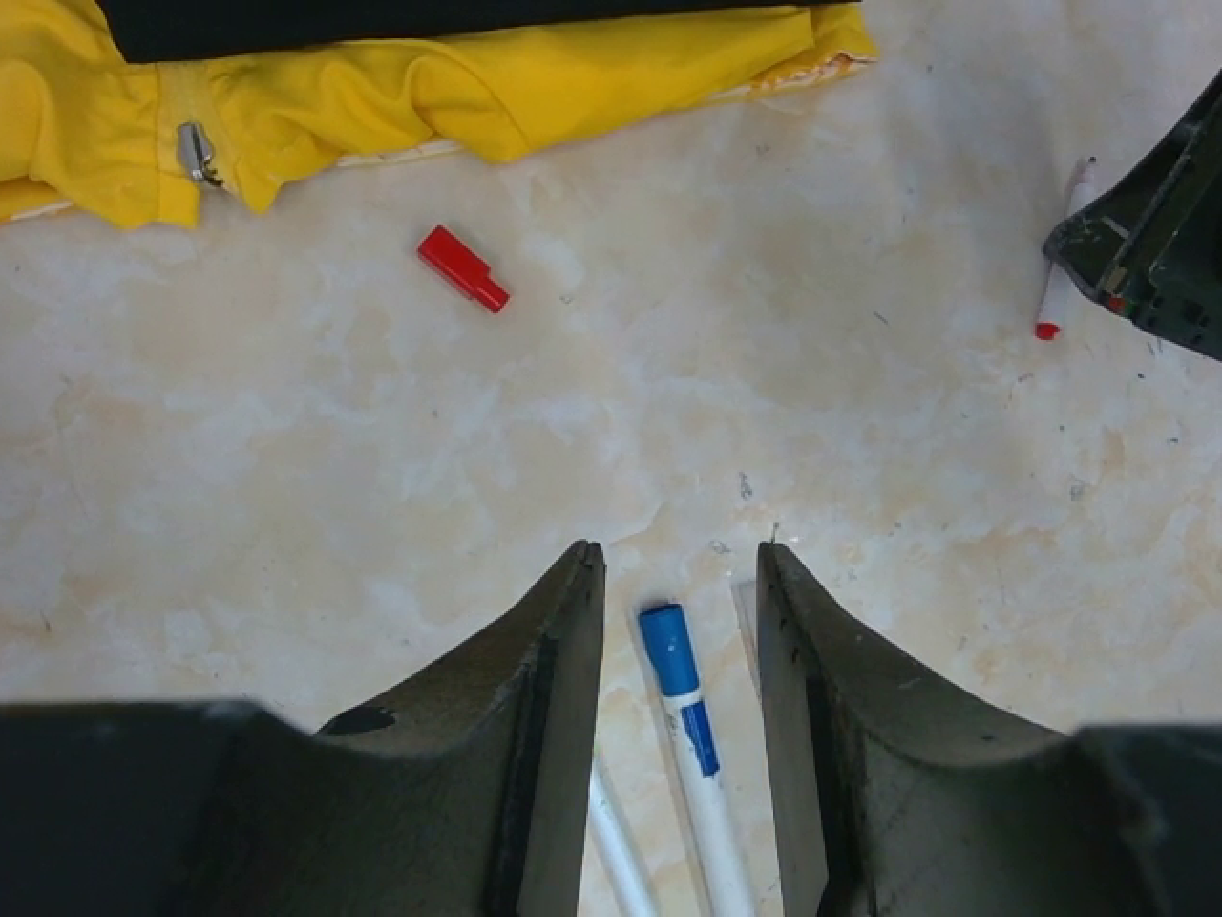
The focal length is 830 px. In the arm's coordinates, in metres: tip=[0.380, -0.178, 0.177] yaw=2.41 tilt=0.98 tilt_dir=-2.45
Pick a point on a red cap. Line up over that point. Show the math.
Red cap: pixel (443, 253)
Spot straight below the gripper: (580, 550)
Error right in the image: about -0.052 m
Error up in the image: about 0.101 m
Image right, in the arm's axes = (cos(yaw), sin(yaw)) = (cos(2.41), sin(2.41)) = (-0.744, 0.668)
Image up, in the arm's axes = (-sin(yaw), cos(yaw)) = (-0.668, -0.744)
Move = error right * image right + error up * image up = -0.052 * (-0.744, 0.668) + 0.101 * (-0.668, -0.744) = (-0.029, -0.110) m
Target = tip + move = (0.380, -0.178) + (-0.029, -0.110) = (0.351, -0.288) m
Length of the move = sqrt((-0.029)^2 + (-0.110)^2) = 0.114 m
Already lined up (within 0.02 m)? 0.114 >= 0.02, so no
